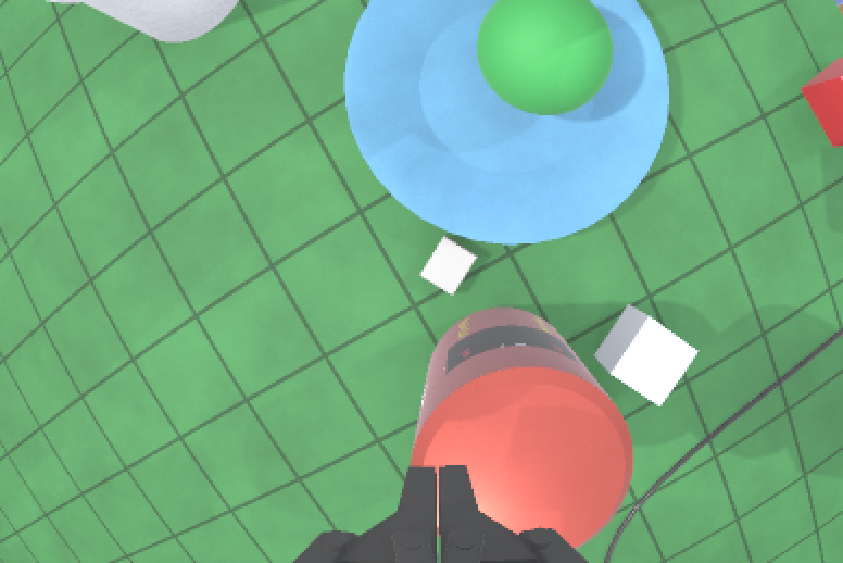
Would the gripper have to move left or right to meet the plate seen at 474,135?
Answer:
Right
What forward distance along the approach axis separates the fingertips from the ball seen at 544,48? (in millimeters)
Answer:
Around 115 millimeters
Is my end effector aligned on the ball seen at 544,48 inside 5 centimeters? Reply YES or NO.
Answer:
NO
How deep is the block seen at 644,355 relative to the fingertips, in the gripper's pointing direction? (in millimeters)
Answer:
Around 105 millimeters
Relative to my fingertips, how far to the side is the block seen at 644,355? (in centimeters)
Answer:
Right 10 centimeters
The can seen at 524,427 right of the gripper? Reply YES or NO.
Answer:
YES
